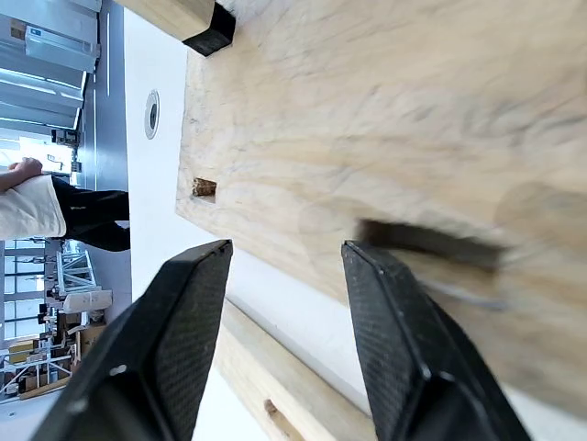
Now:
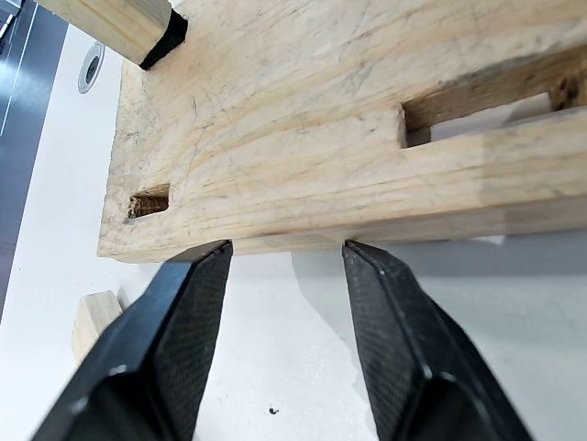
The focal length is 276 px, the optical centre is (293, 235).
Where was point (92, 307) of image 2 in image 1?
hidden
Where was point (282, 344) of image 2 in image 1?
hidden
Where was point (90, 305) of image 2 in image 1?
hidden
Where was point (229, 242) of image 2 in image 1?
on the gripper
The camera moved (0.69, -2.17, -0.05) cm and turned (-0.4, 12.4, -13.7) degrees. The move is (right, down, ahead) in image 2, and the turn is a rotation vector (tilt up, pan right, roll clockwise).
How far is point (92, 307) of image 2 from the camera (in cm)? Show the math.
Match in image 1: hidden, so can't triangulate
Depth by eye ≈ 18.2 cm
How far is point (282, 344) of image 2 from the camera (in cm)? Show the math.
Match in image 1: hidden, so can't triangulate
Depth by eye ≈ 12.2 cm
